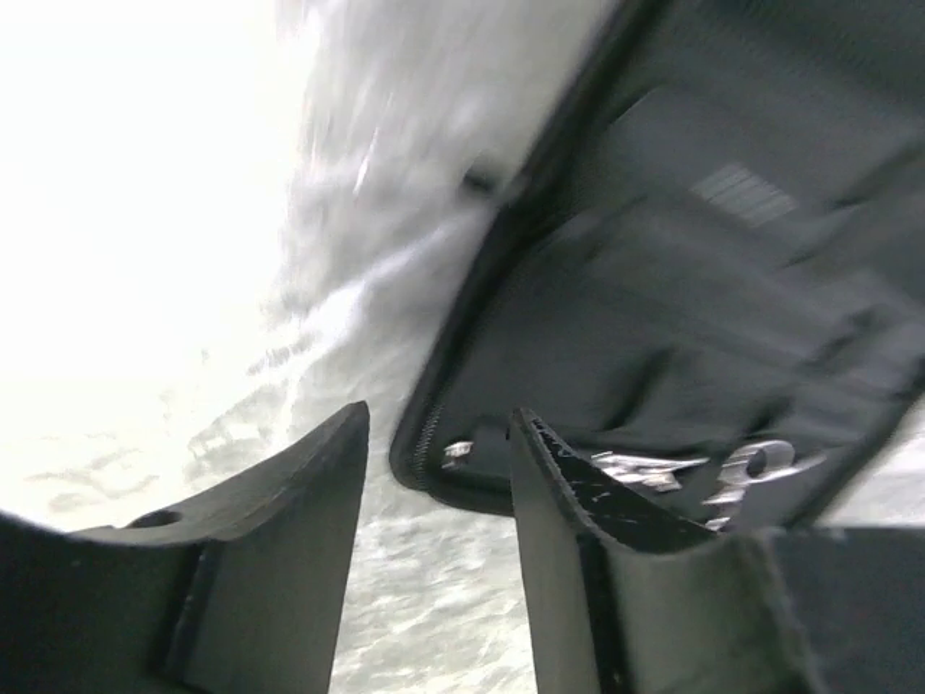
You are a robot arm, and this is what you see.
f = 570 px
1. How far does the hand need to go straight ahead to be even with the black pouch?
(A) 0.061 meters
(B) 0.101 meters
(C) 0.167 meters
A
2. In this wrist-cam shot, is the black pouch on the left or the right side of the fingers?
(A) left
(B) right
B
